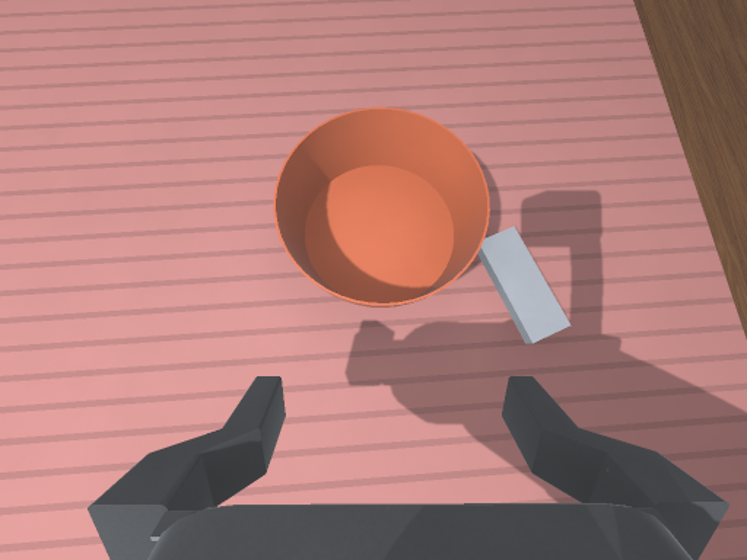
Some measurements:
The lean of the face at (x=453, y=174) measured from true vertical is 8°.
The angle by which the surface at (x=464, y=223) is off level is 82°.
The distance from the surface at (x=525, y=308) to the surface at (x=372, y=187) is 128 mm.
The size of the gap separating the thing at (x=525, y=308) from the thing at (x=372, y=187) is 13 mm.
